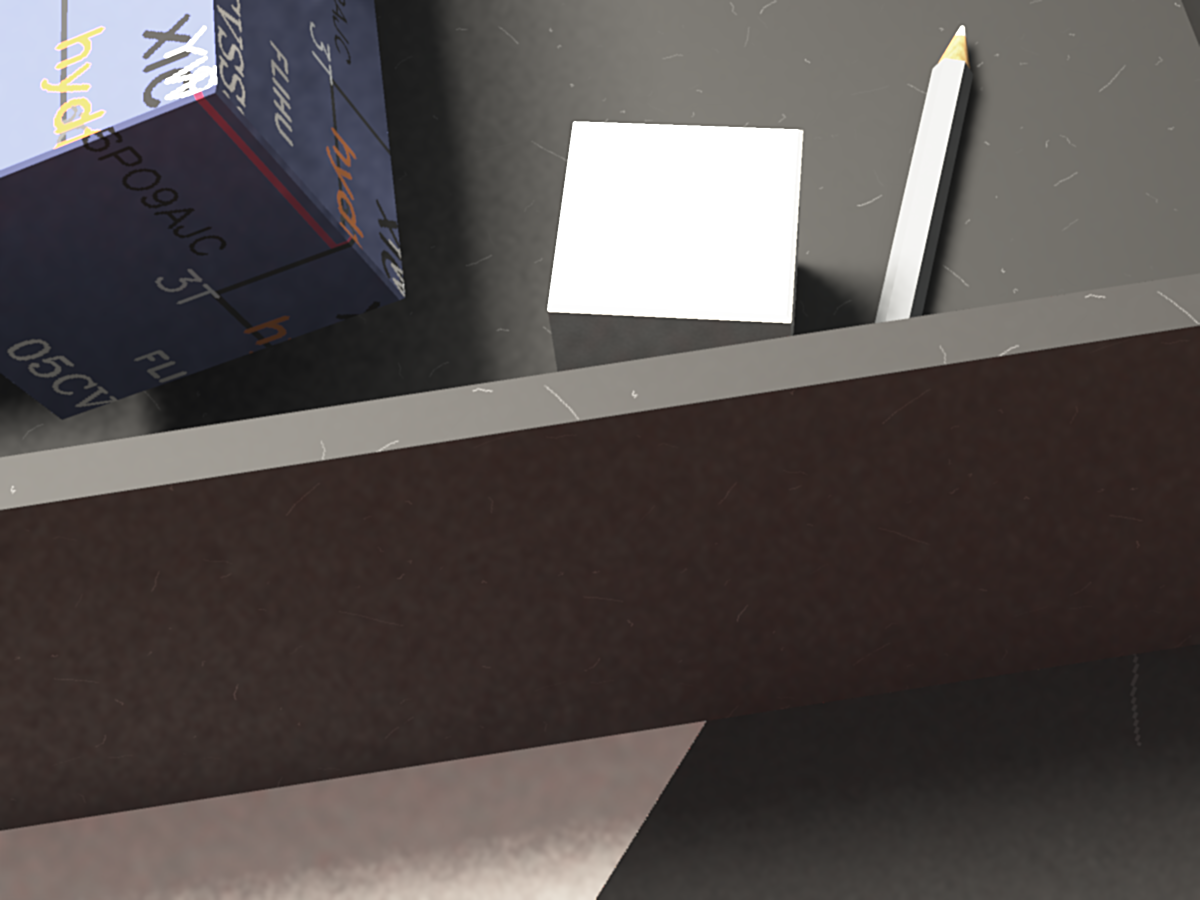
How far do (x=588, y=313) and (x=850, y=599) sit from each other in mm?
77

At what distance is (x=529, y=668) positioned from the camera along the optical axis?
34.1 cm

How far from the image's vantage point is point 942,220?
1.400ft

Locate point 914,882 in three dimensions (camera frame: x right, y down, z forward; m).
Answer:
(0.059, 0.081, 0.355)

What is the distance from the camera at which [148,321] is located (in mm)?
360

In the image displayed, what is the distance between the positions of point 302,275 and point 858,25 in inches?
6.73

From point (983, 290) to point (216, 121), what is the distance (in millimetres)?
180

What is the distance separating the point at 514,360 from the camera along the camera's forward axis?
0.416 meters

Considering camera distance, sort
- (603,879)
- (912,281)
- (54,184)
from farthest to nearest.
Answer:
(912,281)
(603,879)
(54,184)

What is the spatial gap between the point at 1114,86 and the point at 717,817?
19.9 cm

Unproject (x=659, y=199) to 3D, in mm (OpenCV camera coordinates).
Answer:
(12, -50, 377)

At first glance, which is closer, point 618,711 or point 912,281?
point 618,711

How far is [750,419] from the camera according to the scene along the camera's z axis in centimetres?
27.6

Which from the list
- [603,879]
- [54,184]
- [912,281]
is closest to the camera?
[54,184]

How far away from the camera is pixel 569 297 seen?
366mm

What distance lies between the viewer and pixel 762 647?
347 millimetres

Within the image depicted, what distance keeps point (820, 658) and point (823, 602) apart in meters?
0.024

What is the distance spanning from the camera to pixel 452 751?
369 millimetres

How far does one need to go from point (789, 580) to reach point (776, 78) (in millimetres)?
168

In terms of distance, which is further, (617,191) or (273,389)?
(273,389)

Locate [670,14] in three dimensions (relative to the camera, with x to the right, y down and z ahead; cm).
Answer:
(1.7, -10.6, 46.3)

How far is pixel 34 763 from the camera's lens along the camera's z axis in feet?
1.137
